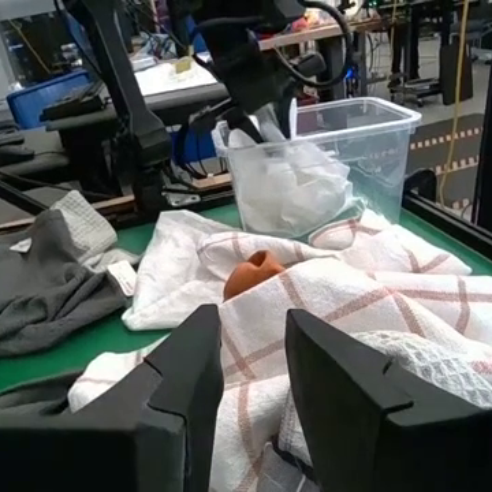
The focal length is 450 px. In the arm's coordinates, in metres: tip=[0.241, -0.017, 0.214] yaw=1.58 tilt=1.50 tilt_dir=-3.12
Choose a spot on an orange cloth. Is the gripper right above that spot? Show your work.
Orange cloth: pixel (261, 267)
Where the gripper would land: below the image
Error right in the image ≈ 0.010 m
Error up in the image ≈ 0.193 m
Image right, in the arm's axes = (cos(yaw), sin(yaw)) = (cos(1.58), sin(1.58)) = (-0.009, 1.000)
Image up, in the arm's axes = (-sin(yaw), cos(yaw)) = (-1.000, -0.009)
Move = error right × image right + error up × image up = 0.010 × (-0.009, 1.000) + 0.193 × (-1.000, -0.009) = (-0.193, 0.008) m
Target = tip + move = (0.241, -0.017) + (-0.193, 0.008) = (0.048, -0.009) m
Length of the move = √((-0.193)² + 0.008²) = 0.193 m
Lined up (within 0.02 m)? 0.193 ≥ 0.02, so no
